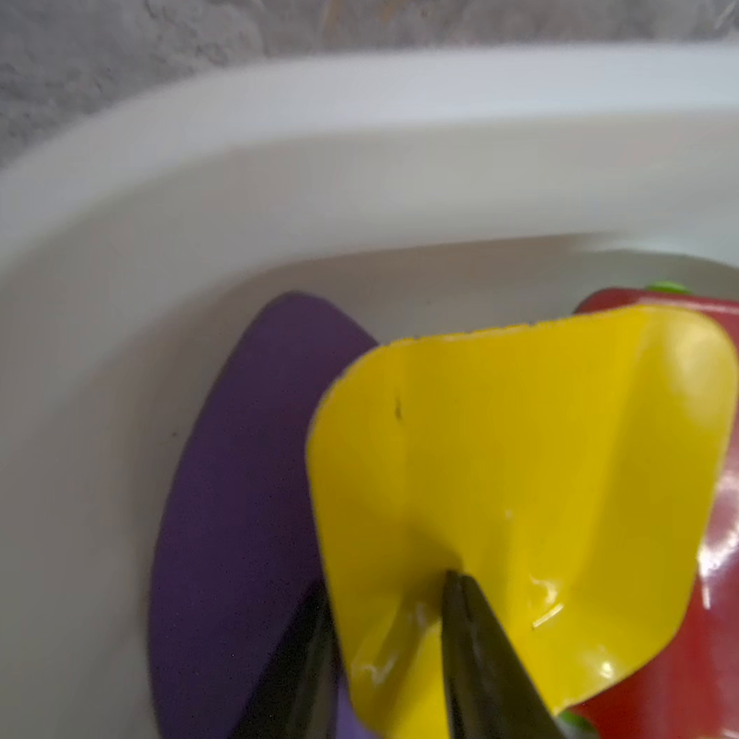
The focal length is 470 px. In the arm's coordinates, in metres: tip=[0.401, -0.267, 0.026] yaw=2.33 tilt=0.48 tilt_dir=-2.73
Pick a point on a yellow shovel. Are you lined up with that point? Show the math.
Yellow shovel: at (512, 456)
Where the gripper would land: (391, 595)
Offset right in the picture ≈ 0.020 m
Offset up in the picture ≈ 0.030 m
Picture right, in the arm's axes = (cos(yaw), sin(yaw)) = (cos(2.33), sin(2.33)) = (-0.688, 0.725)
Picture up, in the arm's axes = (-sin(yaw), cos(yaw)) = (-0.725, -0.688)
Move = offset right · picture right + offset up · picture up = 0.020 · (-0.688, 0.725) + 0.030 · (-0.725, -0.688) = (-0.036, -0.006) m
Goal = tip + move = (0.401, -0.267) + (-0.036, -0.006) = (0.365, -0.273) m
Length of the move = √((-0.036)² + (-0.006)²) = 0.036 m
Lined up (within 0.02 m)? 0.036 ≥ 0.02, so no
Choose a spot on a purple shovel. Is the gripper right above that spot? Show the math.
Purple shovel: at (242, 606)
Where the gripper would land: (391, 595)
Offset right in the picture ≈ -0.028 m
Offset up in the picture ≈ 0.004 m
Picture right, in the arm's axes = (cos(yaw), sin(yaw)) = (cos(2.33), sin(2.33)) = (-0.688, 0.725)
Picture up, in the arm's axes = (-sin(yaw), cos(yaw)) = (-0.725, -0.688)
Move = offset right · picture right + offset up · picture up = -0.028 · (-0.688, 0.725) + 0.004 · (-0.725, -0.688) = (0.016, -0.023) m
Goal = tip + move = (0.401, -0.267) + (0.016, -0.023) = (0.417, -0.290) m
Length of the move = √(0.016² + (-0.023)²) = 0.028 m
Lined up (within 0.02 m)? 0.028 ≥ 0.02, so no
